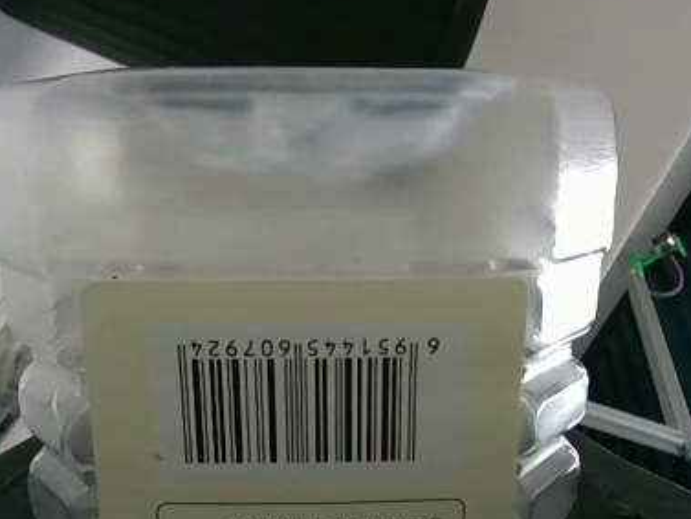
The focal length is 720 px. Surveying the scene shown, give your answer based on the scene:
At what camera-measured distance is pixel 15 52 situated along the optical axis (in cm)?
48.5

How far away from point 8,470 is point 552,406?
0.077 meters

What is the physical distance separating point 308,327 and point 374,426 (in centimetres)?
1.5

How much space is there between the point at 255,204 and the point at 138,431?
0.101 feet

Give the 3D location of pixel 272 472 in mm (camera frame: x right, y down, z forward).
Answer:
(-9, 26, 87)

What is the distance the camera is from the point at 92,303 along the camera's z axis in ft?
0.278

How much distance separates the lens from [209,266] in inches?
3.38

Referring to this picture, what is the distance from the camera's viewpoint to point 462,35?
0.360 meters

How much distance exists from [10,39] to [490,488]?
48.4 centimetres

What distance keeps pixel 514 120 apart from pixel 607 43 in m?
0.685

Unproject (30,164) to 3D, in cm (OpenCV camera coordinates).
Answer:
(-3.9, -1.2, 8.9)

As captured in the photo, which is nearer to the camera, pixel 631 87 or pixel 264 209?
pixel 264 209

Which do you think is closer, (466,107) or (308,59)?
(466,107)

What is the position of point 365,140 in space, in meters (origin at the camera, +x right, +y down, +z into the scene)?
(0.002, -0.014, 0.088)

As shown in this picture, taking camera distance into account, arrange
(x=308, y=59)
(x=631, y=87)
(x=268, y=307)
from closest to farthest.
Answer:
(x=268, y=307) < (x=308, y=59) < (x=631, y=87)

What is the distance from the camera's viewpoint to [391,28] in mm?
365

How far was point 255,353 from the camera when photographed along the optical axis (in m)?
0.085

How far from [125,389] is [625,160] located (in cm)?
74.3

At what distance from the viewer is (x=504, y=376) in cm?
8.7

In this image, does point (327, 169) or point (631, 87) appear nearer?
point (327, 169)

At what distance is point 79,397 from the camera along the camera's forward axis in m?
0.090

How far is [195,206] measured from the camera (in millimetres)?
86

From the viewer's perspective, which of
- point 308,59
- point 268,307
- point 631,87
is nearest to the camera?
point 268,307
